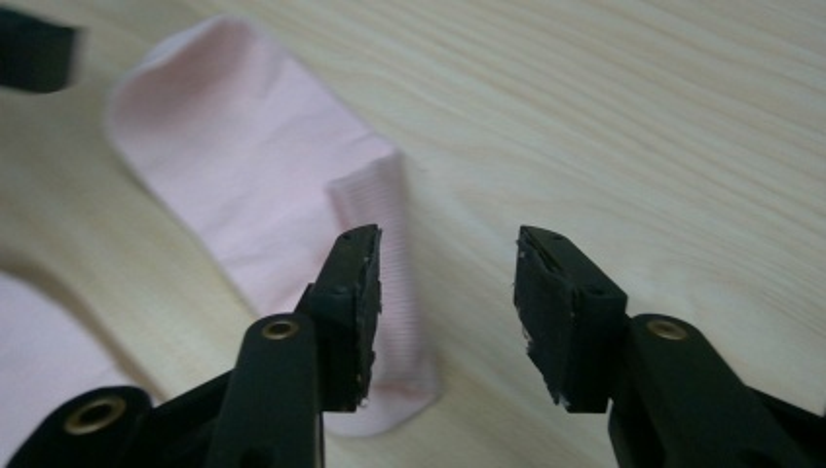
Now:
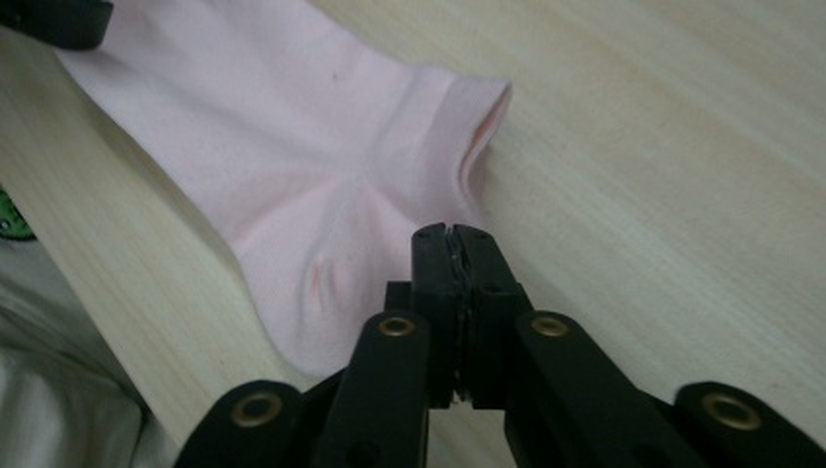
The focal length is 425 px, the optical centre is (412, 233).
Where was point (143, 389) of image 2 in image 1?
out of view
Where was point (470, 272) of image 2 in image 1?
on the gripper
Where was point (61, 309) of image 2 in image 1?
out of view
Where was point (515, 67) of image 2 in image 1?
hidden
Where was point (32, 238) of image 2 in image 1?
out of view
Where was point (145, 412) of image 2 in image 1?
out of view
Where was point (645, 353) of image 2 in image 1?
out of view
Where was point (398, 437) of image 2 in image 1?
on the gripper
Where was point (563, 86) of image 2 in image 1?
hidden
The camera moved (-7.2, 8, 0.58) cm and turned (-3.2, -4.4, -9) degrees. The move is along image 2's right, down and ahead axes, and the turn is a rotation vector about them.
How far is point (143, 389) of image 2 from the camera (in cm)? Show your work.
Match in image 1: out of view, so can't triangulate
Depth ≈ 13.1 cm
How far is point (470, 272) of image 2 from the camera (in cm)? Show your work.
Match in image 1: it moves with the camera, so can't triangulate
Depth ≈ 8.4 cm
